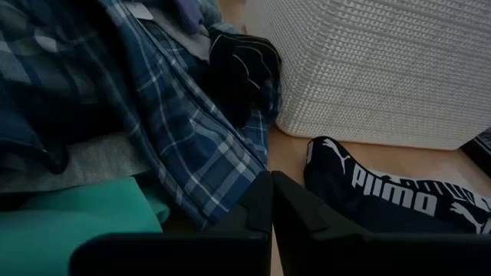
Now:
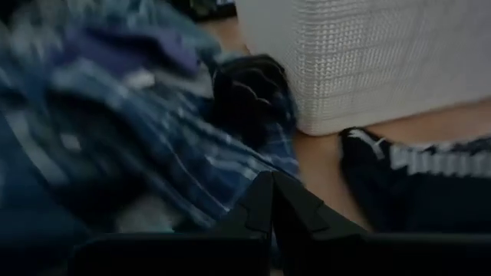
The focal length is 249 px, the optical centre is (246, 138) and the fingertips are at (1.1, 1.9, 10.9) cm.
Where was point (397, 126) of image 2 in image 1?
[359, 149]
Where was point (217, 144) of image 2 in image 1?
[201, 108]
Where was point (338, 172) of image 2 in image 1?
[301, 174]
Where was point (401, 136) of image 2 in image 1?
[362, 159]
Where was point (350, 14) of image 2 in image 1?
[365, 30]
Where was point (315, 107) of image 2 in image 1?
[299, 107]
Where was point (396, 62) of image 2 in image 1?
[383, 90]
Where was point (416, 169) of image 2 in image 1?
[371, 191]
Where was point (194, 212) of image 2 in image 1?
[161, 170]
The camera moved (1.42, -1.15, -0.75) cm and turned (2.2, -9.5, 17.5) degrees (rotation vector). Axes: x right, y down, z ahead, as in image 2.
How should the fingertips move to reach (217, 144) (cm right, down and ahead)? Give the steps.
Match in image 1: (201, 108)
Lens distortion: small
Corrected for the turn = (201, 108) rotated by (-2.2, 9.5, -17.5) degrees = (237, 126)
Disparity in x = 237 − 217 = 20 px
Pixels from centre = 237 − 246 = -9 px
Depth = (focal length × move right − pixels from centre × move ahead) ÷ disparity = (249 × 1.42 − (-9) × (-0.75)) ÷ 20 = (353.58 − 6.75) ÷ 20 = 346.83 ÷ 20 = 17.3 cm
Right of the camera = (x − centre x) × depth ÷ focal length = (217 − 246) × 17.3 ÷ 249 = -2.0 cm
Down from the camera = (y − centre y) × depth ÷ focal length = (144 − 138) × 17.3 ÷ 249 = 0.4 cm
From the fingertips = (right, down, depth) − fingertips = (-2.0, 0.4, 17.3) − (1.1, 1.9, 10.9) = (-3.1, -1.5, 6.4) cm
Is that point where the fingertips would close? no
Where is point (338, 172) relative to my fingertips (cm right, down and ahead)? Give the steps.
Match in image 1: (301, 174)
Lens distortion: small
Corrected for the turn = (301, 174) rotated by (-2.2, 9.5, -17.5) degrees = (357, 160)
Disparity in x = 357 − 338 = 19 px
Pixels from centre = 357 − 246 = 111 px
Depth = (focal length × move right − pixels from centre × move ahead) ÷ disparity = (249 × 1.42 − 111 × (-0.75)) ÷ 19 = (353.58 − (-83.25)) ÷ 19 = 436.83 ÷ 19 = 23.0 cm
Right of the camera = (x − centre x) × depth ÷ focal length = (338 − 246) × 23.0 ÷ 249 = 8.5 cm
Down from the camera = (y − centre y) × depth ÷ focal length = (172 − 138) × 23.0 ÷ 249 = 3.1 cm
From the fingertips = (right, down, depth) − fingertips = (8.5, 3.1, 23.0) − (1.1, 1.9, 10.9) = (7.4, 1.2, 12.1) cm
Is that point where the fingertips would close? no
